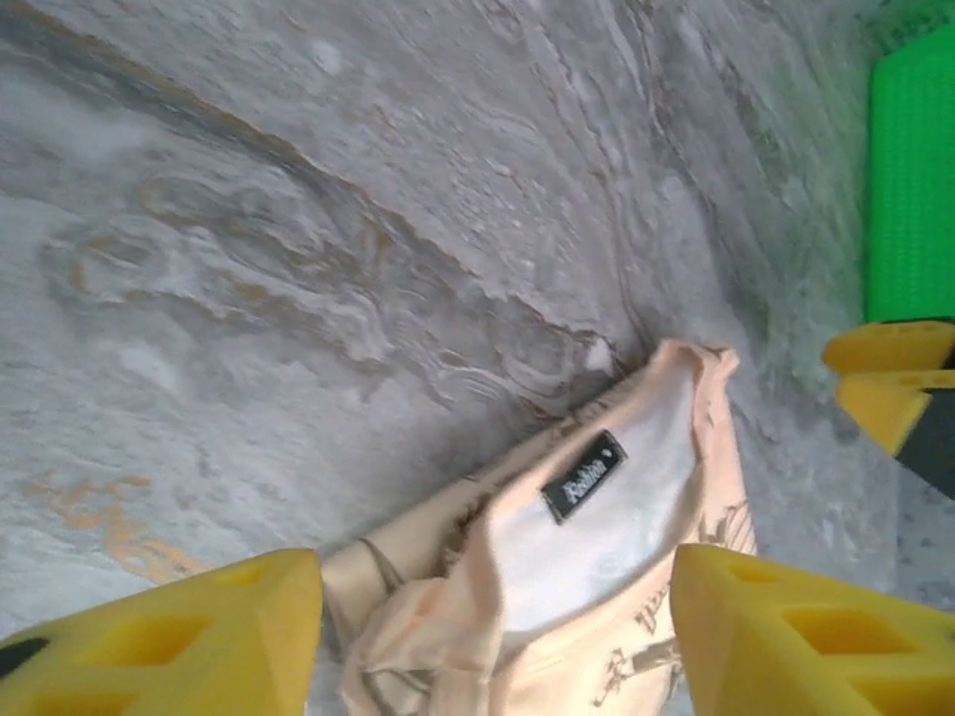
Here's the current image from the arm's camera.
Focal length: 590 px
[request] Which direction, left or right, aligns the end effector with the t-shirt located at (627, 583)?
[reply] Looks like right.
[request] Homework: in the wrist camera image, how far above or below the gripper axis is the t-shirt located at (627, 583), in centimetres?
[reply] Offset is 10.8 centimeters down.
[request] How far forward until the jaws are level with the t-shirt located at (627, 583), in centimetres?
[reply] Roughly 10.2 centimeters.
